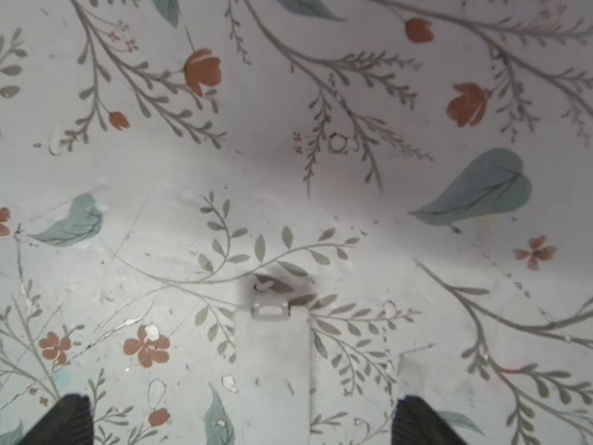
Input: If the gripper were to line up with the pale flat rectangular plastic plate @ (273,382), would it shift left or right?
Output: right
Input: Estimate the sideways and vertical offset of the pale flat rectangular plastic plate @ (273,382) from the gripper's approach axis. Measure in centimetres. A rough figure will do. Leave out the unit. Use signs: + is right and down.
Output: [1, 3]
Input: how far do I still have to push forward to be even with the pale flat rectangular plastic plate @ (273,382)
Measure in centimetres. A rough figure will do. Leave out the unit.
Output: 4
